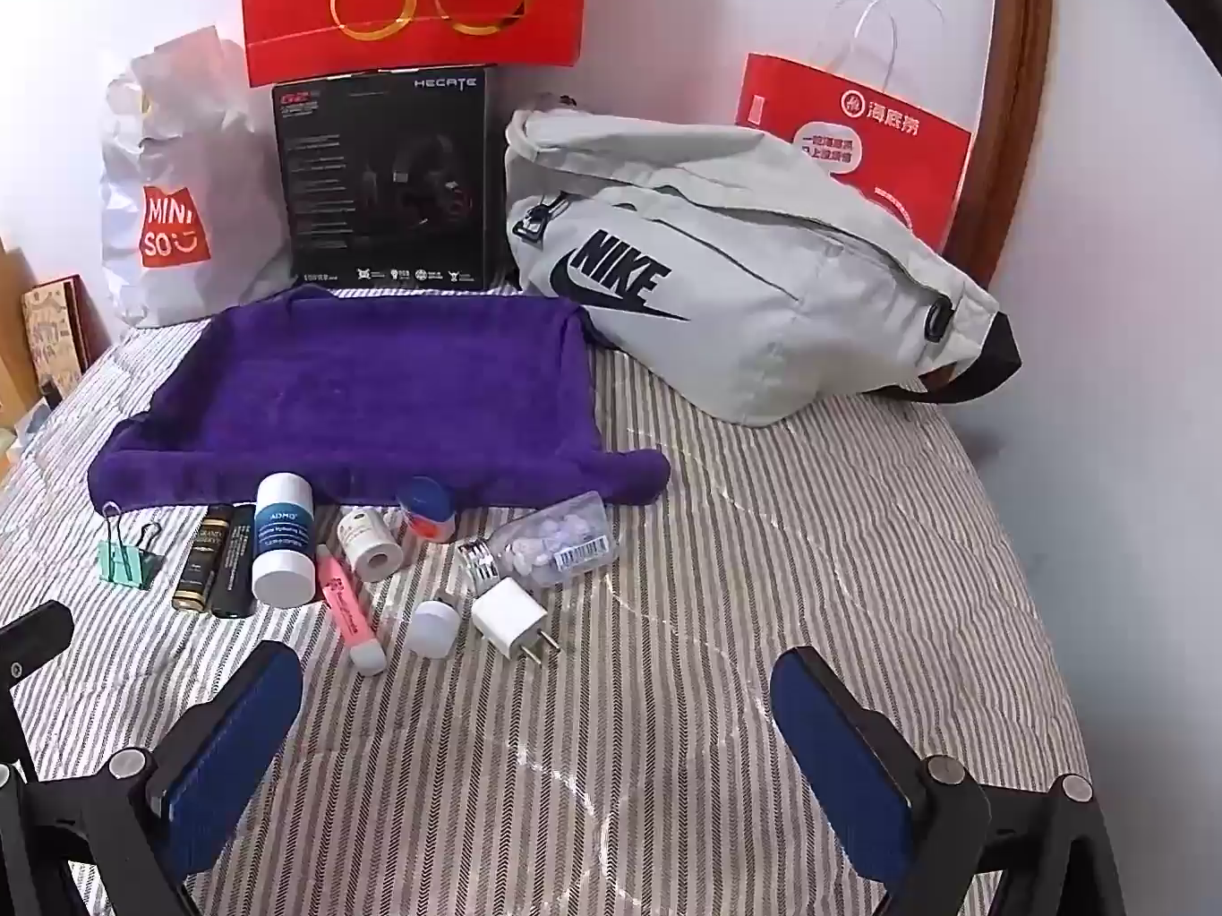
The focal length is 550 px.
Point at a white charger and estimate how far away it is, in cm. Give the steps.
Pixel: (508, 617)
Edge pixels: (495, 647), (538, 605)
Span in the image = sqrt((538 - 495)**2 + (647 - 605)**2) = 60 px
Physical span ~ 2.9 cm
Distance from the camera = focal length * physical span / span in the image = 550 * 2.9 / 60 = 26.6 cm
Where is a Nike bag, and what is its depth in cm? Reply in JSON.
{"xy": [713, 253], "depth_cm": 34.8}
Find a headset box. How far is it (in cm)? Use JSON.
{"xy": [394, 197], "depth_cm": 46.4}
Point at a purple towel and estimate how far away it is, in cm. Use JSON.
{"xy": [359, 395], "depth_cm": 40.4}
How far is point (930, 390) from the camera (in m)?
0.422
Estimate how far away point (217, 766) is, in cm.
6.7
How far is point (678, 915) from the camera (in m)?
0.179
